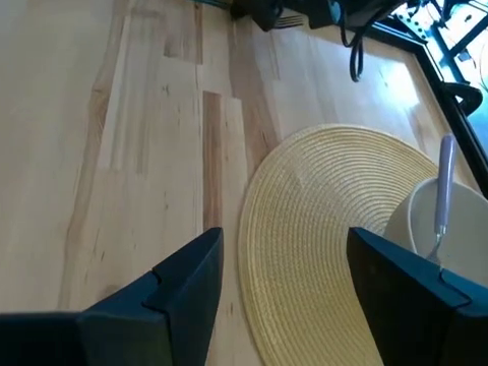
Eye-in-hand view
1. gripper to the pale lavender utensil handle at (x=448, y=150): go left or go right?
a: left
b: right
b
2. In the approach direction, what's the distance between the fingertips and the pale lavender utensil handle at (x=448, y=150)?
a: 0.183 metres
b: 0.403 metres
a
